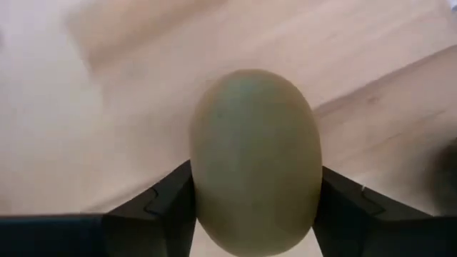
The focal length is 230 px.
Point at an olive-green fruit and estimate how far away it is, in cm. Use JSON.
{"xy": [254, 157], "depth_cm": 7.3}
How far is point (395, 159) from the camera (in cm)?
13.1
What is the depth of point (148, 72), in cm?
11.7
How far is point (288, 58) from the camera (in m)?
0.118
